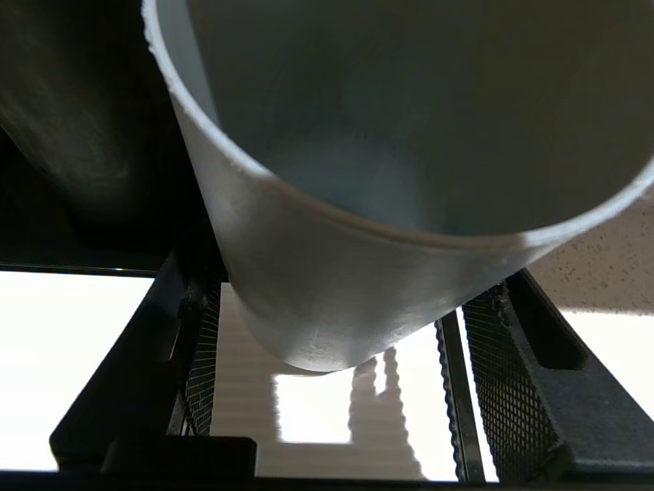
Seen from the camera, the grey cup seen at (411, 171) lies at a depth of 12.9 centimeters.
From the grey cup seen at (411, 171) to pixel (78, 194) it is 12.1 centimeters.
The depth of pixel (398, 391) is 16.6 centimeters.
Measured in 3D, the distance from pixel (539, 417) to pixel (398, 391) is 9.2 centimeters.
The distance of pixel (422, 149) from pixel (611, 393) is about 7.2 centimeters.
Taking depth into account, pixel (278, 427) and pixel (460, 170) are 10.4 centimeters apart.
